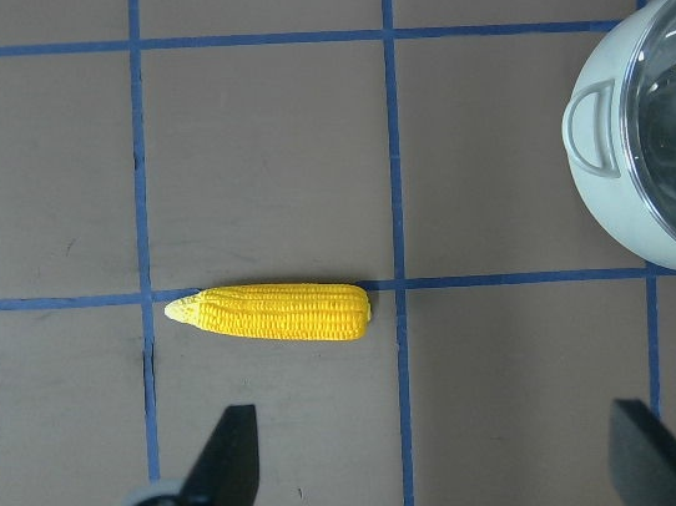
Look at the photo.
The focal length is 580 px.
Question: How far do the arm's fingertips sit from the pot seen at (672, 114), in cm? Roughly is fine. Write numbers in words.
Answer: Forty-five centimetres

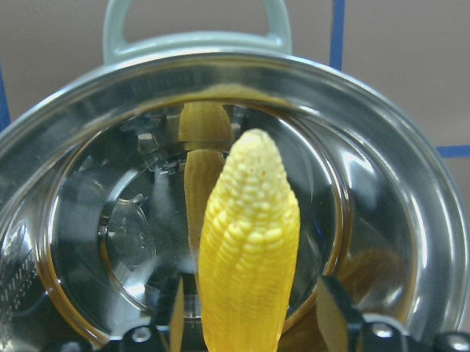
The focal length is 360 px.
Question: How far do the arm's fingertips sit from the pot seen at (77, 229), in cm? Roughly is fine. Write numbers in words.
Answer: Thirteen centimetres

